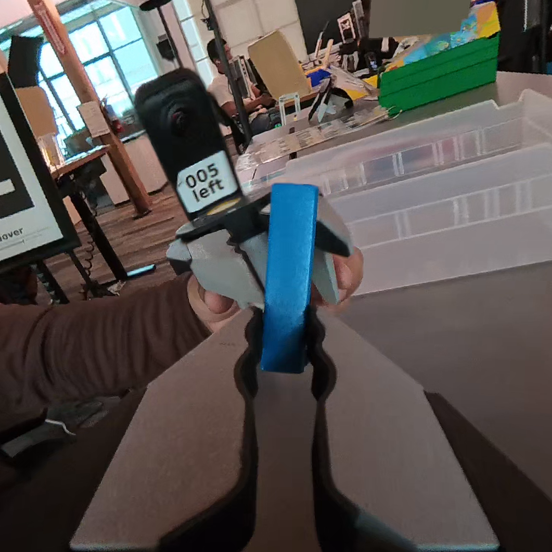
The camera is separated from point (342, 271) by 25.5 centimetres.
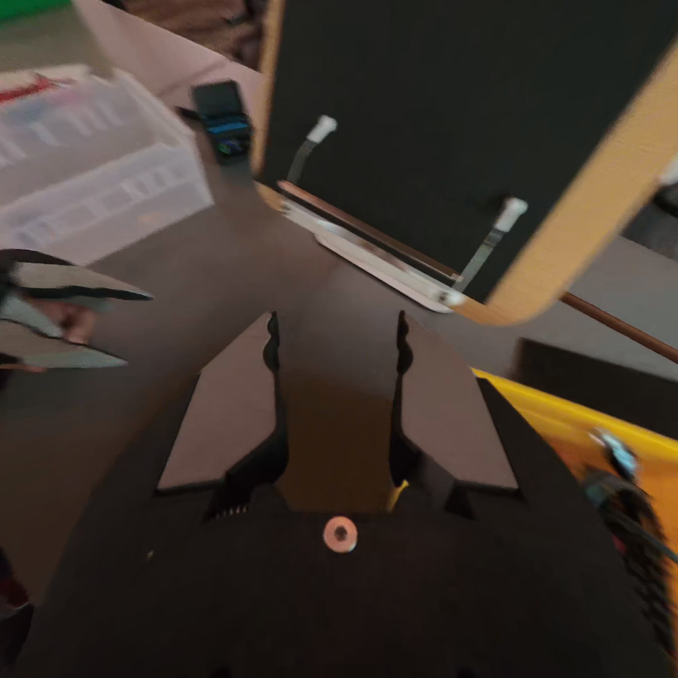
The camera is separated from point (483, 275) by 25.5 centimetres.
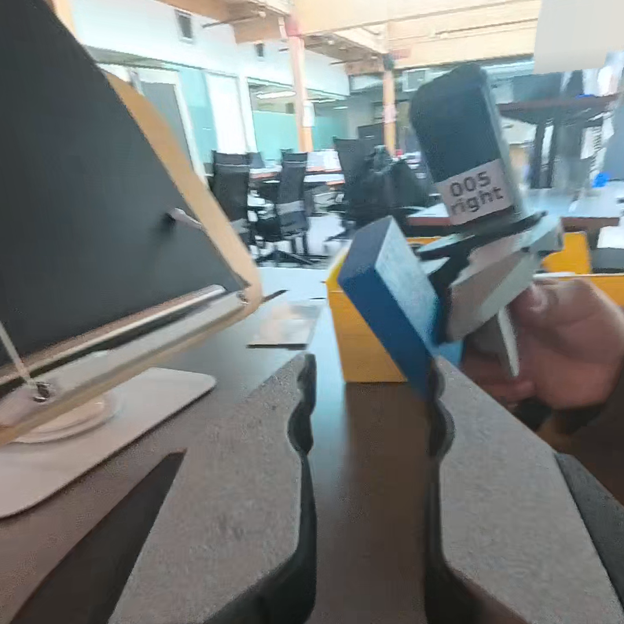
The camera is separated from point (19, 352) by 28.5 centimetres.
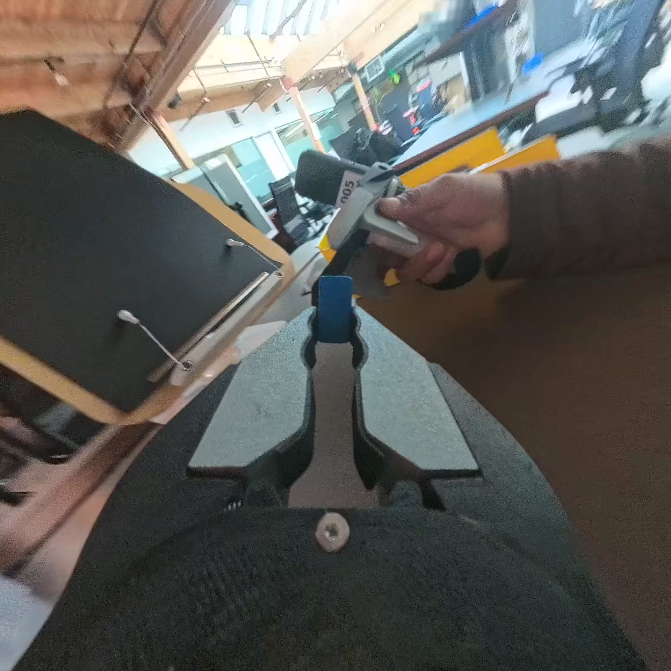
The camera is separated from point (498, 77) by 253.9 centimetres.
